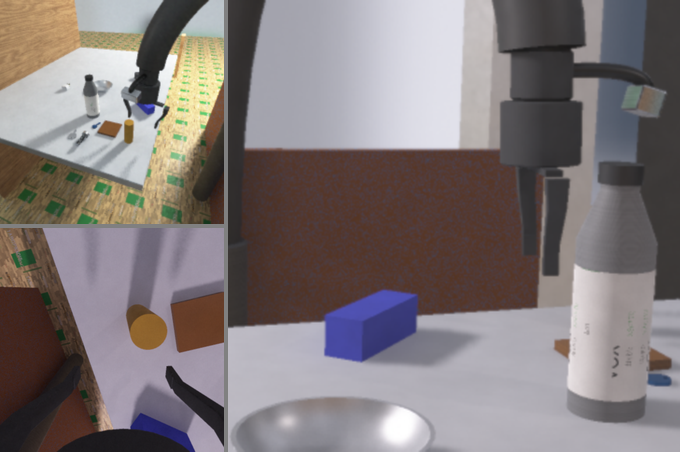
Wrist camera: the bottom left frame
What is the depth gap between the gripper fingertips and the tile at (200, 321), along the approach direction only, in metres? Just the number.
0.050
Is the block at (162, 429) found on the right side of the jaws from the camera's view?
yep
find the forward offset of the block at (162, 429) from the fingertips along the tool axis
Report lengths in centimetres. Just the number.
3.6
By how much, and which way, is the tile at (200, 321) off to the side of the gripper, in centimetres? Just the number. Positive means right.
+10.2
